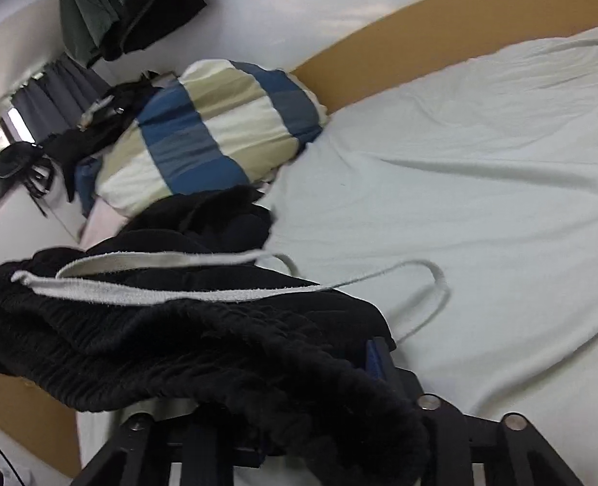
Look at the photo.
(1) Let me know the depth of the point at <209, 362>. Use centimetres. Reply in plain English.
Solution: The point at <209, 362> sits 7.8 centimetres from the camera.
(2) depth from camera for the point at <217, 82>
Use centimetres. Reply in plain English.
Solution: Relative to the camera, the point at <217, 82> sits at a depth of 71.1 centimetres.
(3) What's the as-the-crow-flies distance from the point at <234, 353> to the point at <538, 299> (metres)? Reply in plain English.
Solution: The distance separating the point at <234, 353> and the point at <538, 299> is roughly 0.152 metres.
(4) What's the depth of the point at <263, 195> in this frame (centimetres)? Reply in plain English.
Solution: The point at <263, 195> sits 64.1 centimetres from the camera.
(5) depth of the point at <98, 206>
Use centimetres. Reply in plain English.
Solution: Measured from the camera, the point at <98, 206> is 67.6 centimetres away.
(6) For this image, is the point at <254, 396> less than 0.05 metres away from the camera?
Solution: No
